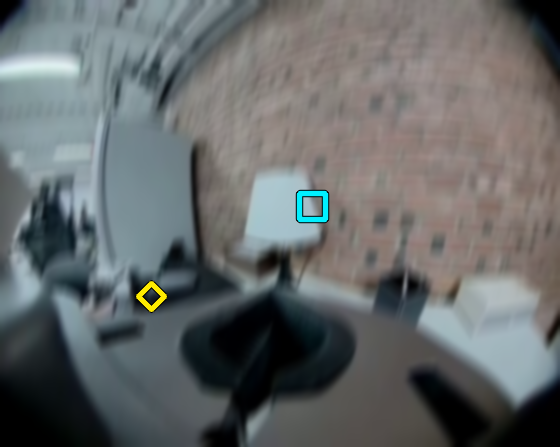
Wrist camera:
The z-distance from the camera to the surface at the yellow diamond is 17.4cm.
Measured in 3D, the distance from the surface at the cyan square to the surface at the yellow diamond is 38.5cm.
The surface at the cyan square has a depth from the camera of 35.9cm.
